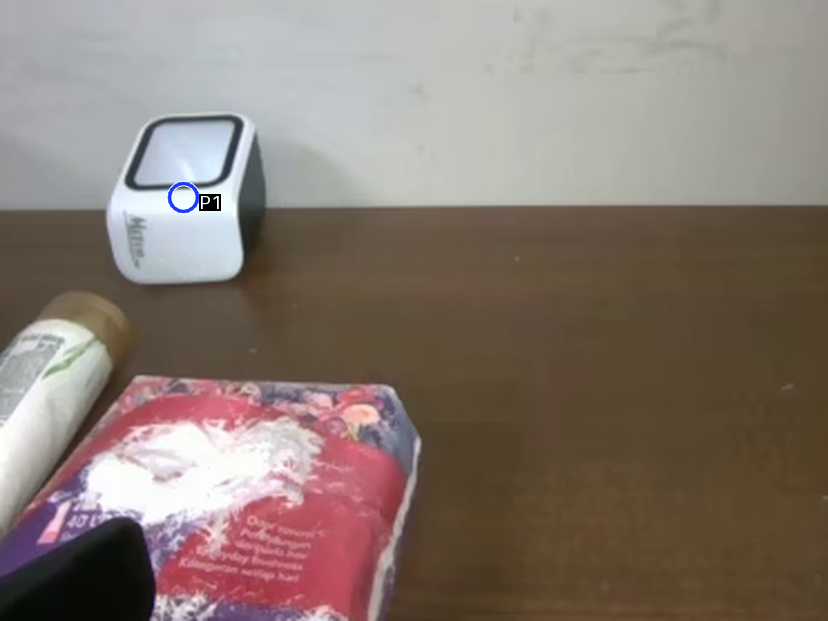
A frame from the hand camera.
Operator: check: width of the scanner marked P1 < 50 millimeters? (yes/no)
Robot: no
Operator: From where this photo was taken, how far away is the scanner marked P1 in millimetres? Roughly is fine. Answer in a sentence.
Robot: The camera sees the scanner marked P1 at a depth of 495 millimeters.
